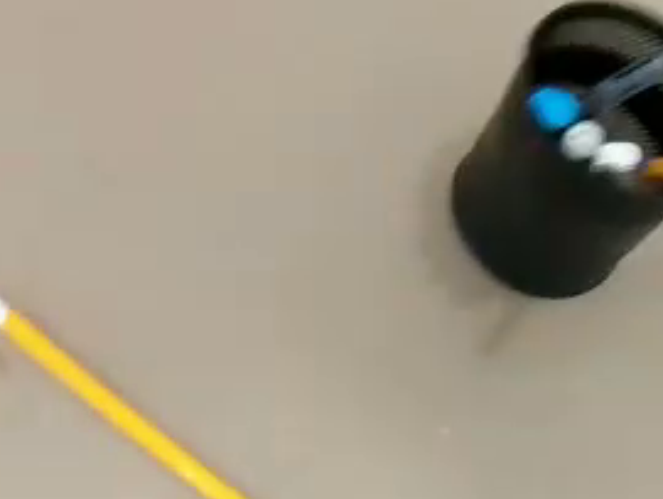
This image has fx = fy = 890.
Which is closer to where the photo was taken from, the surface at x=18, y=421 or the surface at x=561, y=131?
surface at x=561, y=131
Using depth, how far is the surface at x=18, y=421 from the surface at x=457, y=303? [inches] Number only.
7.0
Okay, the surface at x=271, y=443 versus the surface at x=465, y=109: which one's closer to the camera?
surface at x=271, y=443
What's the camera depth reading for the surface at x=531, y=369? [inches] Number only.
13.7
